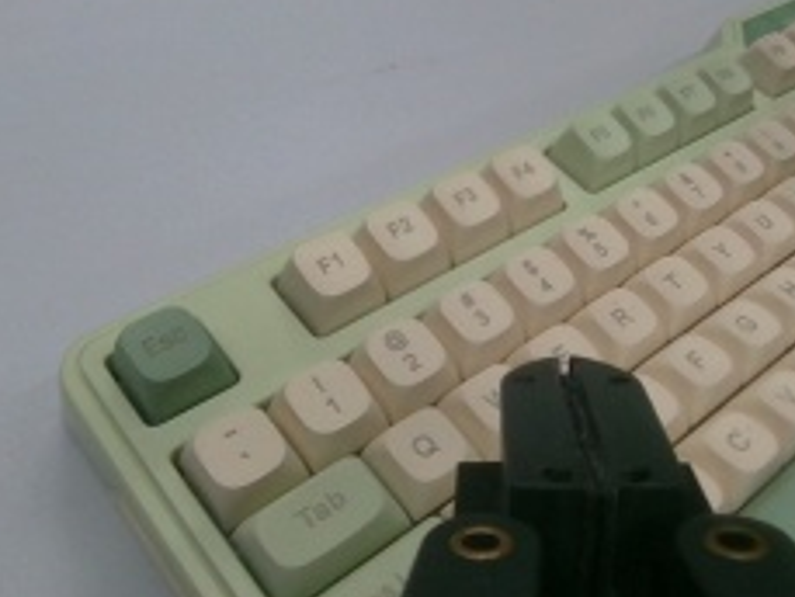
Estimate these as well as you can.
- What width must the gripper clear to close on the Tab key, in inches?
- Approximately 0.7 inches
